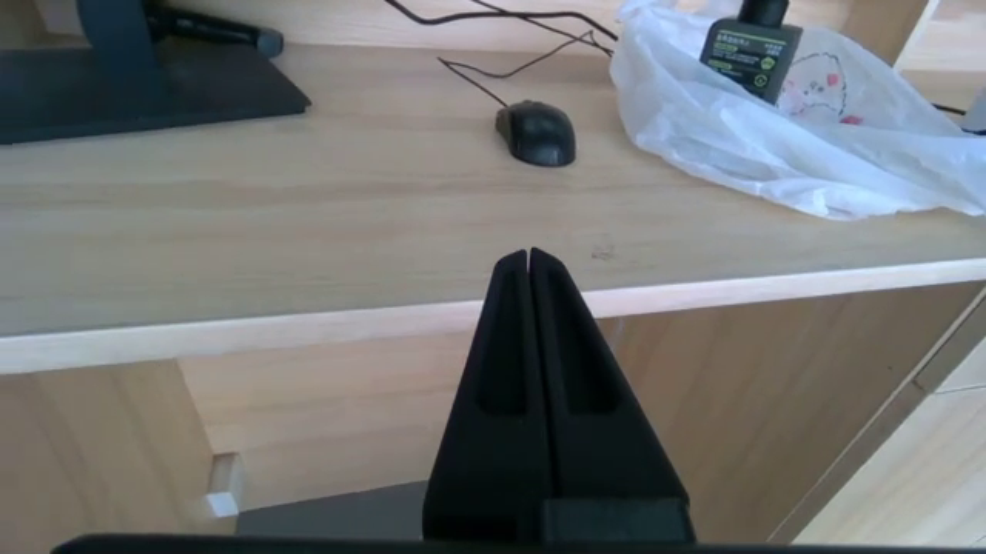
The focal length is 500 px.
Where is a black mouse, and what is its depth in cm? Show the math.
Location: (538, 131)
Edge pixels: (499, 133), (573, 133)
Apparent size = 573 - 499 = 74 px
True size ≈ 5.8 cm
Depth = focal length · true size / apparent size = 500 · 5.8 / 74 = 39.2 cm
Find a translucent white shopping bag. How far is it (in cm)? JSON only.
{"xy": [801, 125], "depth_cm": 34.1}
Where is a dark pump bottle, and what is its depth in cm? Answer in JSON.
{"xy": [752, 56], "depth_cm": 39.6}
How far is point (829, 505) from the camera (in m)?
0.525
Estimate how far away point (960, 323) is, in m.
0.394
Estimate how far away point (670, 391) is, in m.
0.767
